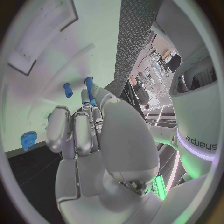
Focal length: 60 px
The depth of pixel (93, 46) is 78 mm.
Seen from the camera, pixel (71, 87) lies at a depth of 113 mm.
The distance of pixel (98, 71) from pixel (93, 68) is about 19 mm.
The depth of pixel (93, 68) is 119 mm.
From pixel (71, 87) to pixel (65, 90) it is 21 mm.
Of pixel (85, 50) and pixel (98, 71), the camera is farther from pixel (98, 71).
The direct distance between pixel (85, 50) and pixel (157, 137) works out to 471 mm.
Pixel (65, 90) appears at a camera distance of 94 mm.
